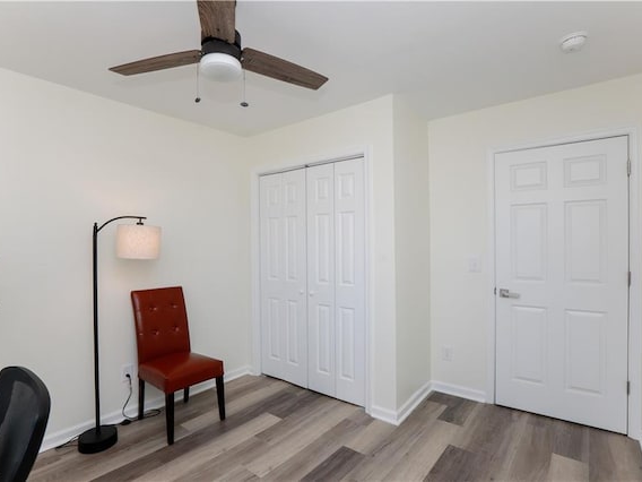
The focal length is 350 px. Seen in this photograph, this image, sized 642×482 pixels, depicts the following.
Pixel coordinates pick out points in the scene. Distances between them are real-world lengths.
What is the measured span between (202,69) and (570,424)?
3.30 meters

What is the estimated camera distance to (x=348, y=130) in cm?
294

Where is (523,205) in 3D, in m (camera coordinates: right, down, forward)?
(1.60, -0.28, 2.80)

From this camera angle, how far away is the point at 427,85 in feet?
8.29

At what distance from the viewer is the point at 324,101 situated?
9.16 feet

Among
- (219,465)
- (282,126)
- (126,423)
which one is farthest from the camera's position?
(282,126)

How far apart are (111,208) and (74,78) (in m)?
0.90

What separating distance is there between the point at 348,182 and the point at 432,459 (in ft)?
6.79

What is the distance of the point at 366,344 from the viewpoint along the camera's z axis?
286cm

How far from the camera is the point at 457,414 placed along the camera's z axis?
109 inches

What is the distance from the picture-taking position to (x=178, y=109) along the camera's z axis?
290 centimetres

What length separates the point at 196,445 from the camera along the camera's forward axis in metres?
2.39

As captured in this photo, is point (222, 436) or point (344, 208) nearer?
point (222, 436)

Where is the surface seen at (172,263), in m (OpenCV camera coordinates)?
(-1.29, 0.19, 3.08)

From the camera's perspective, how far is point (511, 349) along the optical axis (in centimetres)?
287

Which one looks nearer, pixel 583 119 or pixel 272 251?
pixel 583 119

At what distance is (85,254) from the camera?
256cm

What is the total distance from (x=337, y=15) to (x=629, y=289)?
255 centimetres

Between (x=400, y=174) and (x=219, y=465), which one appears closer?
(x=219, y=465)

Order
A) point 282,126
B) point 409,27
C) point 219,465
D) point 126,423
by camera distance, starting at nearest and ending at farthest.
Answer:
point 409,27 → point 219,465 → point 126,423 → point 282,126

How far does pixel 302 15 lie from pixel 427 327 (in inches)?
103

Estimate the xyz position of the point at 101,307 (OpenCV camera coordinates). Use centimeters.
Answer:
(-164, 49, 264)

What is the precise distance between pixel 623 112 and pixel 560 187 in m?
0.59
